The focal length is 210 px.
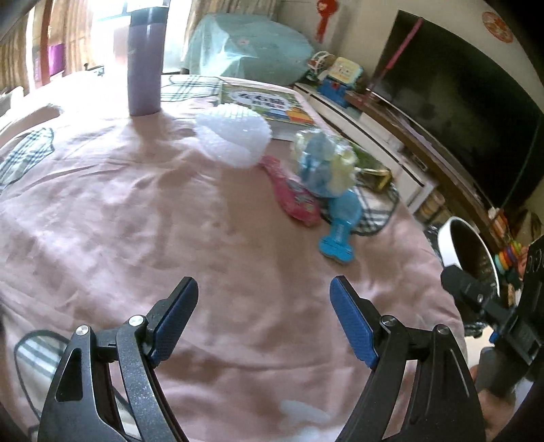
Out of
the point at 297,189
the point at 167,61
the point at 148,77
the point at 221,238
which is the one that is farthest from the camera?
the point at 167,61

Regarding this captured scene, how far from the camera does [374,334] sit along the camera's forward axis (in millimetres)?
63

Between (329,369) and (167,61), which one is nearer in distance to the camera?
(329,369)

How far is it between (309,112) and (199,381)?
491 millimetres

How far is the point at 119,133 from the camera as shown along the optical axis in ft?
0.771

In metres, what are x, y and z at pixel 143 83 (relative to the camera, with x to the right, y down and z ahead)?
(-0.189, -0.226, 0.243)

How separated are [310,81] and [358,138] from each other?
67.9cm

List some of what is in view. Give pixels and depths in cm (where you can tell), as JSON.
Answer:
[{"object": "crumpled clear-blue plastic wrapper", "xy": [324, 167]}, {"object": "pink bedspread", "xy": [119, 220], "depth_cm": 16.0}, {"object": "picture book", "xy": [265, 102], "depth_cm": 32.8}, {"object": "pink wrapper", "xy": [292, 197], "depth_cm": 20.8}, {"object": "blue hairbrush", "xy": [340, 231], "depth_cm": 20.6}, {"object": "purple bottle", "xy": [144, 57]}]

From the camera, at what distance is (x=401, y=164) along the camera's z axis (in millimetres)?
910

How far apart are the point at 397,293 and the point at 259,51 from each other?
1.655m

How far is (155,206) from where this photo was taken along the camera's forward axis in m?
0.179

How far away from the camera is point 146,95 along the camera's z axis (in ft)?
0.857

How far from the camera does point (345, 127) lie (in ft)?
3.707

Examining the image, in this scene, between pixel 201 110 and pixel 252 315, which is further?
pixel 201 110

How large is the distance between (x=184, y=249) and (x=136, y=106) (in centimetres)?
28.2

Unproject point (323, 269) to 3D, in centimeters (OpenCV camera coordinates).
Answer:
(5.6, 4.1, 17.9)

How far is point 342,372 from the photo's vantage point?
122 millimetres

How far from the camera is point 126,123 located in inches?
9.98
